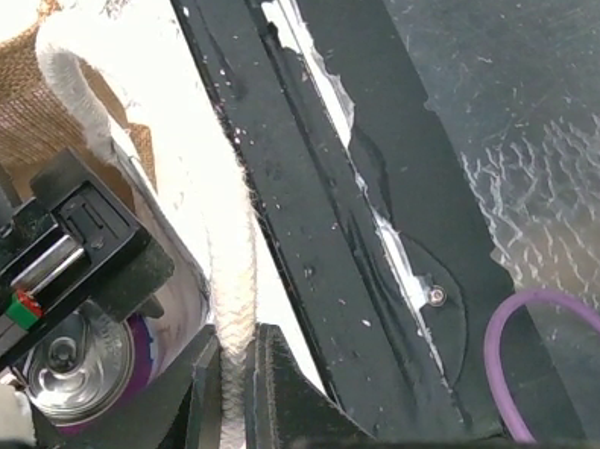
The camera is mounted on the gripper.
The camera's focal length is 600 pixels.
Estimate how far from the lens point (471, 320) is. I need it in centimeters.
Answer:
It's 35.2 centimeters away.
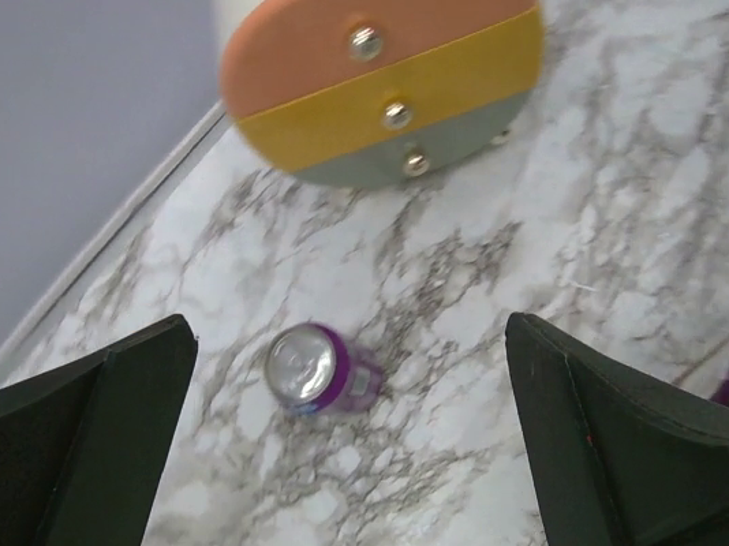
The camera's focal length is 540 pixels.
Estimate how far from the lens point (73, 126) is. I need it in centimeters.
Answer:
It's 52.6 centimeters away.
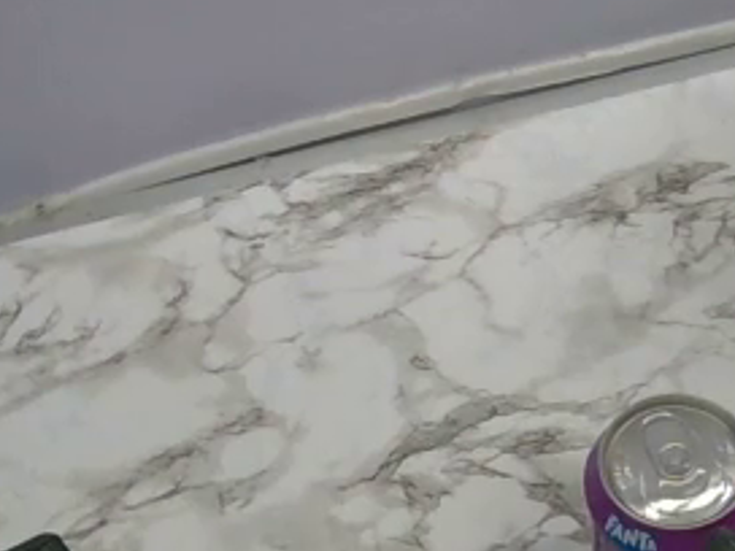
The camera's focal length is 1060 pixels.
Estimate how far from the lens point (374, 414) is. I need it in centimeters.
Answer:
It's 53.9 centimeters away.
